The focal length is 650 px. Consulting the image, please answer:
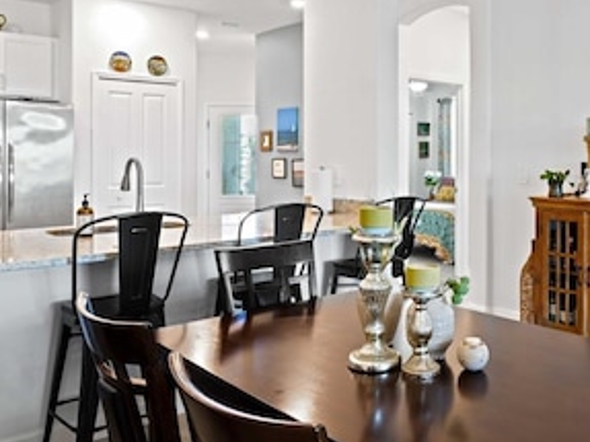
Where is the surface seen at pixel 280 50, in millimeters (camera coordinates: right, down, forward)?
(-146, -1921, 7285)

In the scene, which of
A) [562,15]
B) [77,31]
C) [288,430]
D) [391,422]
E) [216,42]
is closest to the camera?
[288,430]

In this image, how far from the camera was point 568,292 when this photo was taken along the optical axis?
4.22 meters

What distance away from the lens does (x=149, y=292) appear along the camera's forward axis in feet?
9.74

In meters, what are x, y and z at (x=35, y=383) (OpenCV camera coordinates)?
(-1.09, 0.69, 3.24)

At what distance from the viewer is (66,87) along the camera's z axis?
6.27 metres

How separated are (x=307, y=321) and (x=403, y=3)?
421 centimetres

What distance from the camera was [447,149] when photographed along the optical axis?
1001 cm

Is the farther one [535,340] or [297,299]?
[297,299]

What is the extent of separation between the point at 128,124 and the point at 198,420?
18.7 ft

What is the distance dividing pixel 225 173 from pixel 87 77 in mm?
2876

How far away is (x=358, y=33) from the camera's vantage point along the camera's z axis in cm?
445

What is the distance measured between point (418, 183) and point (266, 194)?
3560mm

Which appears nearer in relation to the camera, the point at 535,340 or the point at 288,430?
the point at 288,430

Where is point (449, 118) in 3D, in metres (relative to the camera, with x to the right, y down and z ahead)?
(2.46, -1.64, 10.03)

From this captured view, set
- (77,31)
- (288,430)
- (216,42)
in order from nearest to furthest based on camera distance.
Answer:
(288,430) < (77,31) < (216,42)

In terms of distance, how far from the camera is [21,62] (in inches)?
247

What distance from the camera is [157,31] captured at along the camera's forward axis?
660 centimetres

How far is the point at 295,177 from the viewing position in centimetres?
688

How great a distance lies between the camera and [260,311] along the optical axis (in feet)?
7.87

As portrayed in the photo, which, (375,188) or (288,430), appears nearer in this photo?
(288,430)

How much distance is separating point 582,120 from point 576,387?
336 centimetres

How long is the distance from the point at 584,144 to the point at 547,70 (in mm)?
644
